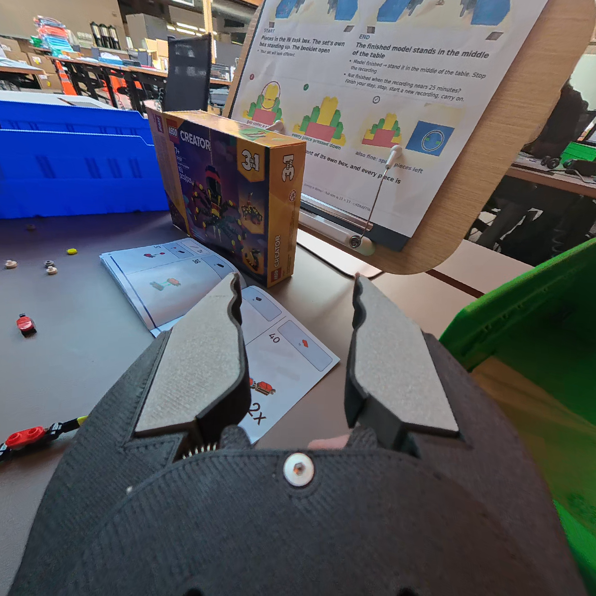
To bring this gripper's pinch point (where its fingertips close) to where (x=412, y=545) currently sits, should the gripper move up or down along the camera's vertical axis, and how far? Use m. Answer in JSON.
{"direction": "down", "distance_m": 0.054}

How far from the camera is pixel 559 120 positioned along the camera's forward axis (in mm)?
1319

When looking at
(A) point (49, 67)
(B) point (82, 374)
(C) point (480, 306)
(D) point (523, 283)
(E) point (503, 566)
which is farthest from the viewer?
(A) point (49, 67)

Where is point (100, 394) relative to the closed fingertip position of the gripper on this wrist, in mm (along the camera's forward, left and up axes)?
(21, 136, -81)

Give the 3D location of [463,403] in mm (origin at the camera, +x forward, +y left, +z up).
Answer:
(67, -44, -28)

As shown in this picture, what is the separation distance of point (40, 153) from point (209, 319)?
0.373m

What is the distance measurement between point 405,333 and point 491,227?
2.136 meters

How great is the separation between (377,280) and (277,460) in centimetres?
29.4

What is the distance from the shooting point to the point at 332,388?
0.650 ft

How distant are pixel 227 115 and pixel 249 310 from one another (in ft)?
0.917

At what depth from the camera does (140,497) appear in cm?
4.6

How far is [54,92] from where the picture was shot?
15.175 feet

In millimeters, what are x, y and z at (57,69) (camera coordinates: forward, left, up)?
(4445, 4280, 4065)

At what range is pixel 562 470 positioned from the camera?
0.553 feet

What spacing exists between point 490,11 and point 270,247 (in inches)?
9.91

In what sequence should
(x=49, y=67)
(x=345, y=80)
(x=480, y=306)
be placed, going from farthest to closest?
(x=49, y=67), (x=345, y=80), (x=480, y=306)

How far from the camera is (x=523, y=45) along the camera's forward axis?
185mm

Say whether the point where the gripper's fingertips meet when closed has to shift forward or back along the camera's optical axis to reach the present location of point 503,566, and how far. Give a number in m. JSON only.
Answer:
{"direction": "back", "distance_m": 0.114}

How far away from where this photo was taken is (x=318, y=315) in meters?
0.258

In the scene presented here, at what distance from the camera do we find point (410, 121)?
0.739 feet

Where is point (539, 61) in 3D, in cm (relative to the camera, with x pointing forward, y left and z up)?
(18.2, -17.6, 17.2)

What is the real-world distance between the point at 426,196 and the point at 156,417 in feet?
0.815

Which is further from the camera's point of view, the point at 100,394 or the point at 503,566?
the point at 100,394

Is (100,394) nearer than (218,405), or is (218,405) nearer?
(218,405)

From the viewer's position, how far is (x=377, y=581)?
3.7cm

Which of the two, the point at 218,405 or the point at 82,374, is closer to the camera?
the point at 218,405

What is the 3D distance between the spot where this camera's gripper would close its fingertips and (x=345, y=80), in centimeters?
23.3
